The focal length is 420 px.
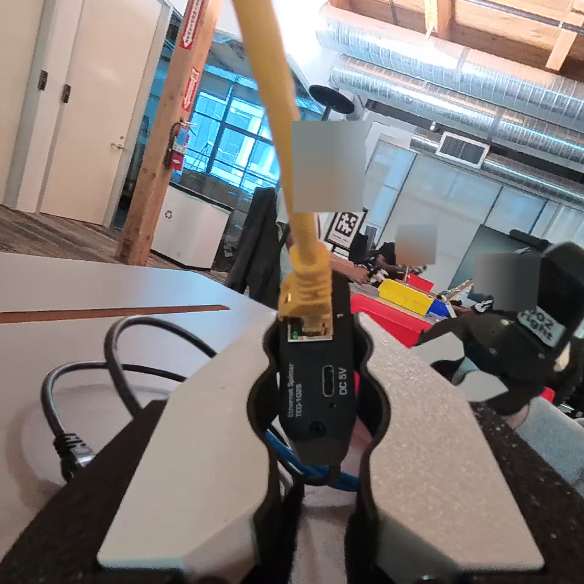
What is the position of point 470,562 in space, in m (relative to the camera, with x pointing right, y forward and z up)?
(0.027, 0.055, -0.041)

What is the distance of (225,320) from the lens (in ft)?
2.017

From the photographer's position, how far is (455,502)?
65mm

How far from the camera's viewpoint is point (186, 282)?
771 millimetres

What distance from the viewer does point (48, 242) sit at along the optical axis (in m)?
3.474

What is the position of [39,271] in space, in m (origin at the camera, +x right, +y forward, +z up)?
(-0.279, 0.499, 0.013)

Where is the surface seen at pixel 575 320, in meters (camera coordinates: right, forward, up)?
(0.205, 0.292, -0.024)

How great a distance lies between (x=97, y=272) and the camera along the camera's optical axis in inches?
23.51

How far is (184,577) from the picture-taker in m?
0.057

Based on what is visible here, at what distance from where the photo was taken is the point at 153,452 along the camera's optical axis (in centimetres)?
7.9

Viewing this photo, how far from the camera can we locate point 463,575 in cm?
5.5

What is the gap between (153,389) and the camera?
327mm
